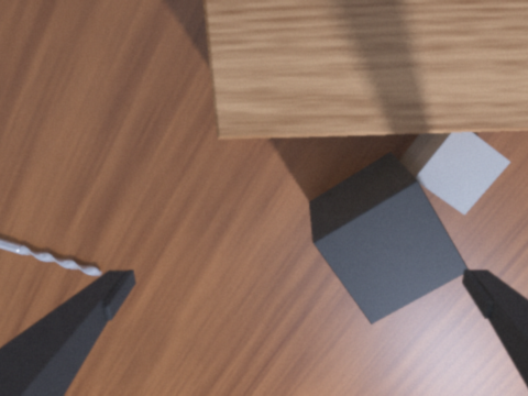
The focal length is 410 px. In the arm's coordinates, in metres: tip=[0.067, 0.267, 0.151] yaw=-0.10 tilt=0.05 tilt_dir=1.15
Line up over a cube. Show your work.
Cube: at (454, 166)
Where the gripper would land: (298, 197)
Gap right in the picture ≈ 0.065 m
Gap up in the picture ≈ 0.024 m
Picture right, in the arm's axes = (cos(yaw), sin(yaw)) = (cos(-0.10), sin(-0.10)) = (0.995, -0.100)
Picture up, in the arm's axes = (-sin(yaw), cos(yaw)) = (0.100, 0.995)
Move = gap right * picture right + gap up * picture up = 0.065 * (0.995, -0.100) + 0.024 * (0.100, 0.995) = (0.067, 0.017) m
Target = tip + move = (0.067, 0.267) + (0.067, 0.017) = (0.134, 0.284) m
Distance to move = sqrt(0.067^2 + 0.017^2) = 0.069 m
Lined up already (within 0.02 m)? 0.069 >= 0.02, so no
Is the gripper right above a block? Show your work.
Block: at (383, 238)
Where the gripper would land: (298, 197)
Gap right in the picture ≈ 0.032 m
Gap up in the picture ≈ -0.001 m
Picture right, in the arm's axes = (cos(yaw), sin(yaw)) = (cos(-0.10), sin(-0.10)) = (0.995, -0.100)
Picture up, in the arm's axes = (-sin(yaw), cos(yaw)) = (0.100, 0.995)
Move = gap right * picture right + gap up * picture up = 0.032 * (0.995, -0.100) + (-0.001) * (0.100, 0.995) = (0.032, -0.004) m
Target = tip + move = (0.067, 0.267) + (0.032, -0.004) = (0.099, 0.263) m
Distance to move = sqrt(0.032^2 + (-0.004)^2) = 0.032 m
Lined up (within 0.02 m)? 0.032 >= 0.02, so no
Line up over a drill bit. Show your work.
Drill bit: at (24, 250)
Where the gripper would land: (298, 197)
Gap right in the picture ≈ -0.137 m
Gap up in the picture ≈ -0.028 m
Picture right, in the arm's axes = (cos(yaw), sin(yaw)) = (cos(-0.10), sin(-0.10)) = (0.995, -0.100)
Picture up, in the arm's axes = (-sin(yaw), cos(yaw)) = (0.100, 0.995)
Move = gap right * picture right + gap up * picture up = -0.137 * (0.995, -0.100) + (-0.028) * (0.100, 0.995) = (-0.139, -0.014) m
Target = tip + move = (0.067, 0.267) + (-0.139, -0.014) = (-0.072, 0.253) m
Distance to move = sqrt((-0.139)^2 + (-0.014)^2) = 0.140 m
Lined up already (within 0.02 m)? 0.140 >= 0.02, so no
